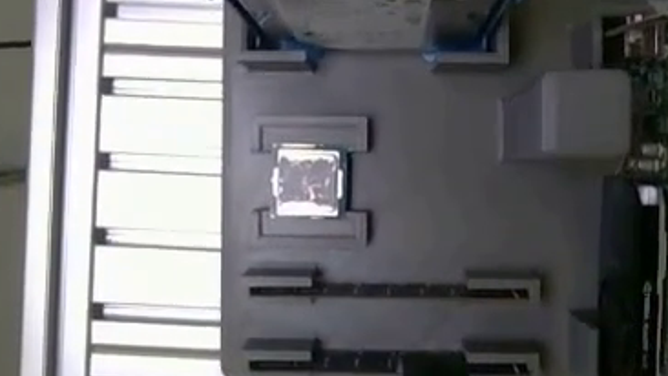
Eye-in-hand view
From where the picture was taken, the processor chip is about 14.0 inches away.
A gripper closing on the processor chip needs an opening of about 1.4 inches.
